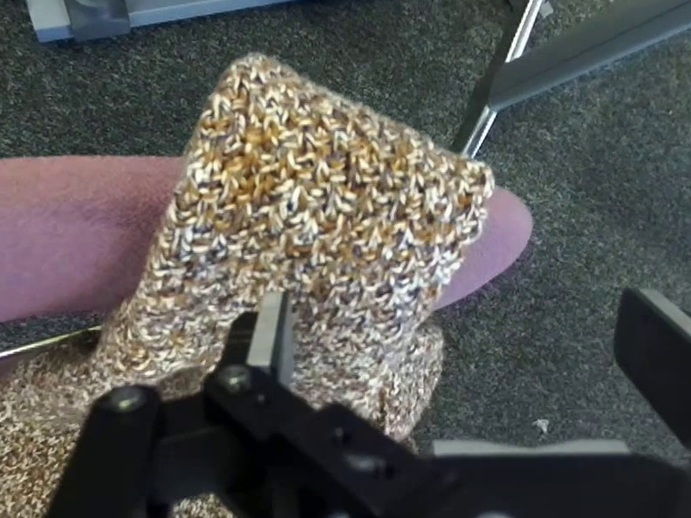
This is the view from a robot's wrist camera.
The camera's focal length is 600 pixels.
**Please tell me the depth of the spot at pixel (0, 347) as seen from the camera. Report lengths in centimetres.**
About 82.5 cm

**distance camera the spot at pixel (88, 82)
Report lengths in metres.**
About 0.865 m

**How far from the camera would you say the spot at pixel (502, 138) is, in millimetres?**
About 1097 mm

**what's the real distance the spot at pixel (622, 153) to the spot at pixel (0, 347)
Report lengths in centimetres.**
About 113.6 cm

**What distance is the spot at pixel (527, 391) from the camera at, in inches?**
About 43.5 in

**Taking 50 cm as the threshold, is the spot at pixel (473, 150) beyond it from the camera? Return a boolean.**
True

